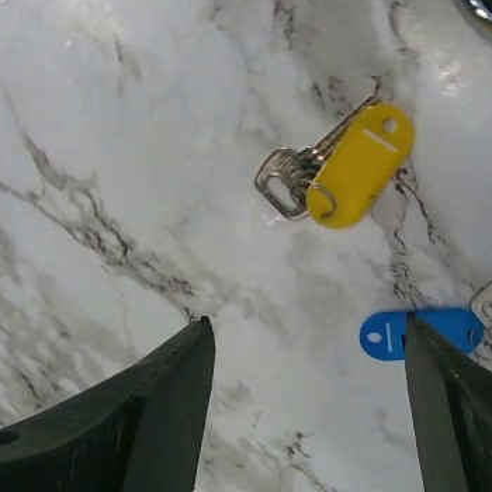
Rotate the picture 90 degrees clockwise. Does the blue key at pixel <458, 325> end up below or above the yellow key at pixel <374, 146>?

Below

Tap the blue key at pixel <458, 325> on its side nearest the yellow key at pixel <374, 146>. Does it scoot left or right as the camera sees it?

Right

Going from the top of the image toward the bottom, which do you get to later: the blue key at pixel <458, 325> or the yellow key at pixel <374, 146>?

The blue key

